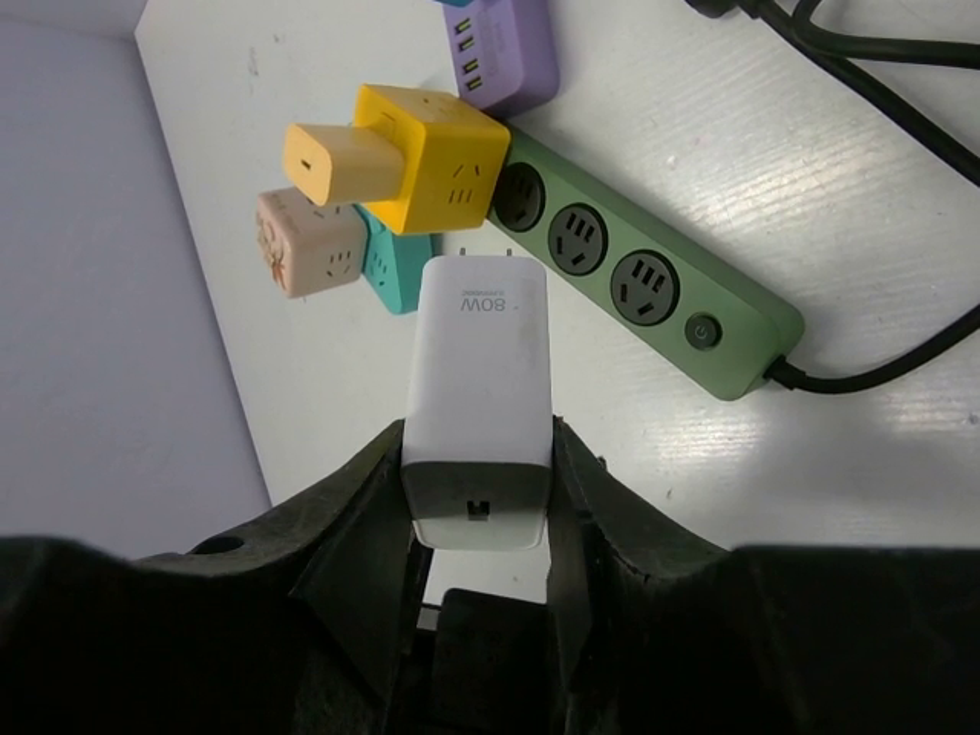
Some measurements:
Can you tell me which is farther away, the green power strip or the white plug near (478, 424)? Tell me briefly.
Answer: The green power strip.
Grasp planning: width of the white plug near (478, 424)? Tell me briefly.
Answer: Somewhere near 3.0 cm.
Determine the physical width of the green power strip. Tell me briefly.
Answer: Approximately 5.1 cm.
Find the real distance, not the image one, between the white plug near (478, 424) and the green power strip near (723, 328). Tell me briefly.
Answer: About 17.8 cm.
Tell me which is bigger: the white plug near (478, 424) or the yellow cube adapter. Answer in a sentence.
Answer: bigger is the yellow cube adapter
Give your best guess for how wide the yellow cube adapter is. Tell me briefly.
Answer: Approximately 6.7 cm.
